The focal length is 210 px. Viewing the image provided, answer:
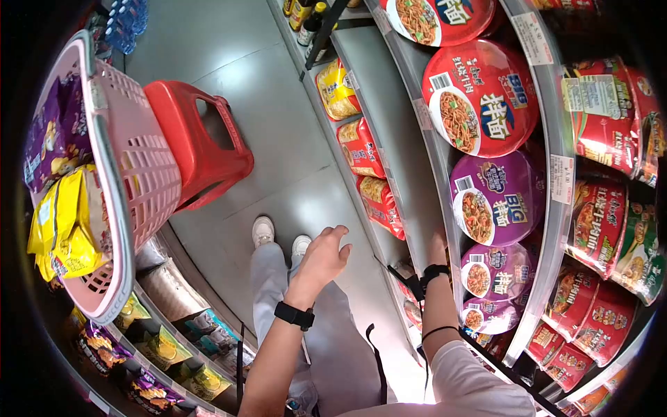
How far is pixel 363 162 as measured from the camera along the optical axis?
65.4 cm

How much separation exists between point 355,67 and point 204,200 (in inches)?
25.25

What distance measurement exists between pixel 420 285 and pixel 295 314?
30.0 cm

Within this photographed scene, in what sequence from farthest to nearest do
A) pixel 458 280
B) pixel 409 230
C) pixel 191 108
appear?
pixel 409 230 > pixel 458 280 > pixel 191 108

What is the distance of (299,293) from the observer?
10.78 inches

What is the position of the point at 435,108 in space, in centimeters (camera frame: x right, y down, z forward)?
(14.1, -15.2, 29.5)

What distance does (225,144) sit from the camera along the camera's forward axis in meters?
0.794

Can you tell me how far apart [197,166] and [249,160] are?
0.411 metres

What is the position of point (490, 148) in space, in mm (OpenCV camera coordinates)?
(226, -88, 273)

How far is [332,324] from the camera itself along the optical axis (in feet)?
1.582

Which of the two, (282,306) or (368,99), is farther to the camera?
(368,99)

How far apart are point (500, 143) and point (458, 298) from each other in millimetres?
415

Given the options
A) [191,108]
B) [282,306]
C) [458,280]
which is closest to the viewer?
[282,306]

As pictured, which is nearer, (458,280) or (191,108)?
(191,108)

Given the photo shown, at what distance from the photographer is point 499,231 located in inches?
12.51

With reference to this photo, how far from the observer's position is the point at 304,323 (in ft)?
0.846

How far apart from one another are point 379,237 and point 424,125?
25.38 inches

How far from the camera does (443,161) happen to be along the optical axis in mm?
343

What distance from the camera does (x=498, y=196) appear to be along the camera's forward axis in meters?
0.304

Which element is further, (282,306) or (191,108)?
(191,108)

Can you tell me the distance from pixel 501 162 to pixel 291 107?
82.6 centimetres

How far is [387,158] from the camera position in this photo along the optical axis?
531 millimetres

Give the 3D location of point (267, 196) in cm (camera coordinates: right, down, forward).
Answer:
(-33.4, -3.4, 86.5)
